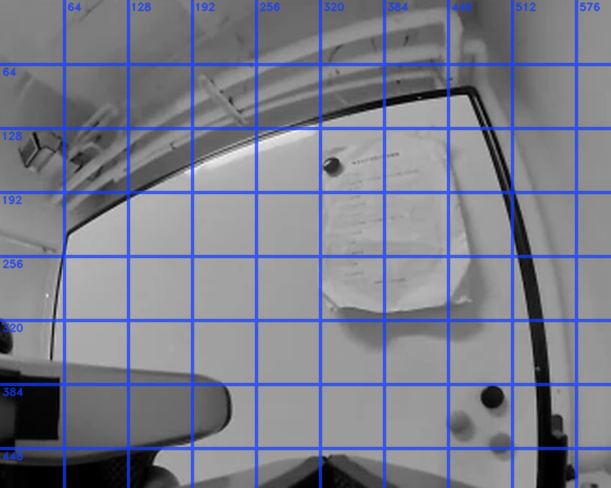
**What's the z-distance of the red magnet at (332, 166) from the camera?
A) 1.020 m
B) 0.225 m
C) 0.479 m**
C

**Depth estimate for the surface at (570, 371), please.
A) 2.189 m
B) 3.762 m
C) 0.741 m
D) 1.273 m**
C

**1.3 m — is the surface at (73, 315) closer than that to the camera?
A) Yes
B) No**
A

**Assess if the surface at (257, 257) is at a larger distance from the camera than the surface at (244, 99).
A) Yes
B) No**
B

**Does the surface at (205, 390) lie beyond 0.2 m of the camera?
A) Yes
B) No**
B

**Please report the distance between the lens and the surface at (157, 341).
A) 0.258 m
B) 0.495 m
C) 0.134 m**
B

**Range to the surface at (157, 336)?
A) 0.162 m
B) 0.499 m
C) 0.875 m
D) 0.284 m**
B

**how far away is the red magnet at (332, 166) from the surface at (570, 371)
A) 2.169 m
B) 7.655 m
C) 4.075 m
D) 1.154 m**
D

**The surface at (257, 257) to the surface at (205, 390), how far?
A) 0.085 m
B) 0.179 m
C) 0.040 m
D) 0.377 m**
D

